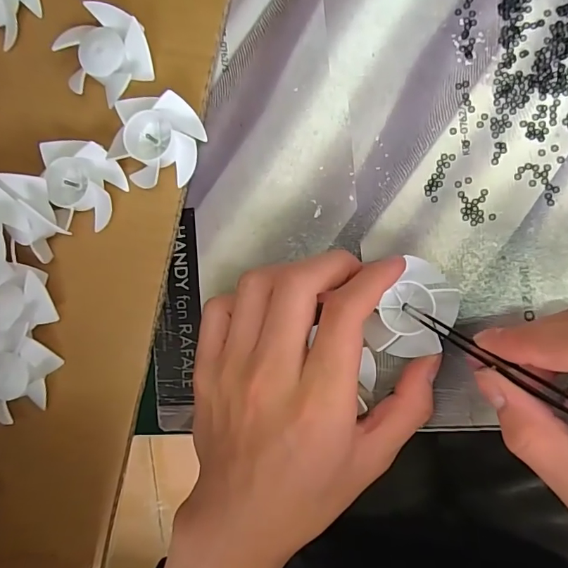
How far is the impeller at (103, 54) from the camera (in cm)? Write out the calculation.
Endpoints: (87, 0), (143, 81)
True size: about 4.9 cm
Size in the image = sqrt((143 - 87)^2 + (81 - 0)^2) = 98 px
Focal length: about 460 px
Distance from the camera = focal length * true size / size in the image = 460 * 4.9 / 98 = 23.0 cm
